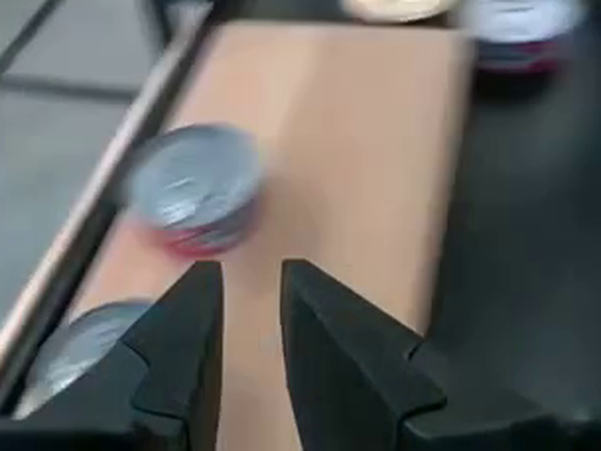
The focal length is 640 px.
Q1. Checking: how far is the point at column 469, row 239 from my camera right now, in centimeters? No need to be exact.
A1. 44 centimeters

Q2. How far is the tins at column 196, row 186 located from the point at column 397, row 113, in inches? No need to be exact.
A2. 6 inches

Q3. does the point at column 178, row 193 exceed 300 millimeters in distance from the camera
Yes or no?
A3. yes

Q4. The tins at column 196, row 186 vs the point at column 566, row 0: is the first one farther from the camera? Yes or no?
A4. no

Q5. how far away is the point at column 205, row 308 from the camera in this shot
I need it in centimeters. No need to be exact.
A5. 8 centimeters

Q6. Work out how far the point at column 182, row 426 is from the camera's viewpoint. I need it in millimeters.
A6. 57 millimeters

